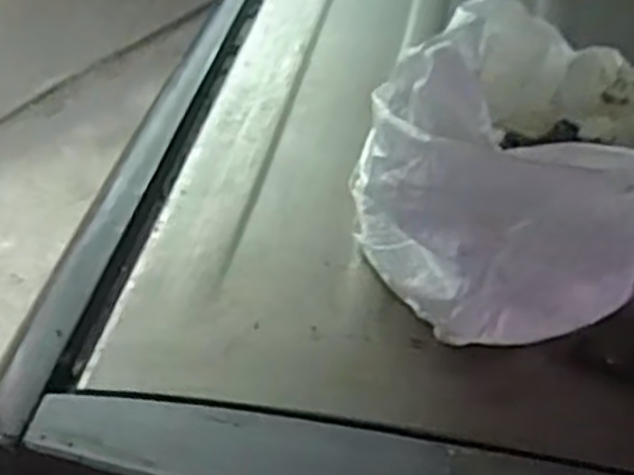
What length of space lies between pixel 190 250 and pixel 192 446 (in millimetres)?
302

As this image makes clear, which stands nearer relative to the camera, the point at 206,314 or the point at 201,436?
the point at 201,436

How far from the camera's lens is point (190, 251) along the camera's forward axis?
105.0 centimetres

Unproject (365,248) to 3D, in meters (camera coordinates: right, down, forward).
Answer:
(0.053, 0.014, 1.012)

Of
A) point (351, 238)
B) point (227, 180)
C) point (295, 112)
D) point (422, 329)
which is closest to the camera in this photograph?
point (422, 329)

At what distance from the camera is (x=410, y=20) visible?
171.5 cm

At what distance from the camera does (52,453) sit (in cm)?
83.7

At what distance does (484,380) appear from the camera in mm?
907

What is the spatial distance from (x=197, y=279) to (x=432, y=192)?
308mm

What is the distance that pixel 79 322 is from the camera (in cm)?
100.1

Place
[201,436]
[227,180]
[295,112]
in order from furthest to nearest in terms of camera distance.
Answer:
[295,112], [227,180], [201,436]

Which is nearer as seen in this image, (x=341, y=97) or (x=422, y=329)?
(x=422, y=329)

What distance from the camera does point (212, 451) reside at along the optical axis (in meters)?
0.81

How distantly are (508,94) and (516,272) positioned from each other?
0.846 ft

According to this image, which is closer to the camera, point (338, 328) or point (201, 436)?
point (201, 436)

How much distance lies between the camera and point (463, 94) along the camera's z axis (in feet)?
2.83

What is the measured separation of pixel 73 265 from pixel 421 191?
0.48m

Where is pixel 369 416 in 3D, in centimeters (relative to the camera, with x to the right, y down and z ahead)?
(5.0, 17.6, 86.2)

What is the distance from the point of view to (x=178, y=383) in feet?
2.98

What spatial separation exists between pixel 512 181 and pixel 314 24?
0.73 m

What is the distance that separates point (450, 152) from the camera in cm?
83.1

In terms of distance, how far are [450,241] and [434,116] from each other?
0.12 m

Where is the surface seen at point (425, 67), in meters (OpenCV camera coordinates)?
(0.102, -0.163, 0.873)
